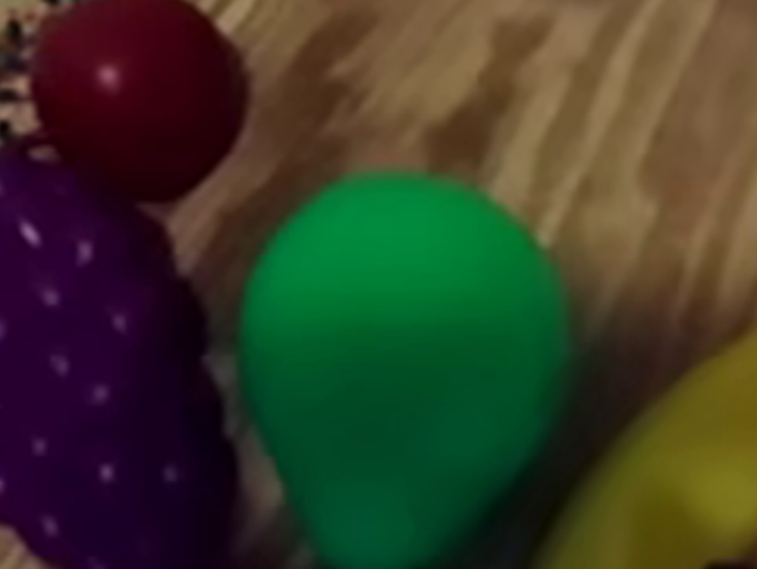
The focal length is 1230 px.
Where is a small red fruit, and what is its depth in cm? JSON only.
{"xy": [136, 92], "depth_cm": 27.2}
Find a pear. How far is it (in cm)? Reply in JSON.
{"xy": [406, 366], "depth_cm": 23.4}
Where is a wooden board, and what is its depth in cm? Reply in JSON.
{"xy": [749, 64], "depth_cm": 27.5}
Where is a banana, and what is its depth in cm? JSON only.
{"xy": [749, 491], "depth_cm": 23.3}
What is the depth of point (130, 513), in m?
0.25
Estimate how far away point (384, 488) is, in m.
0.24
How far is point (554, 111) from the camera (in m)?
0.28
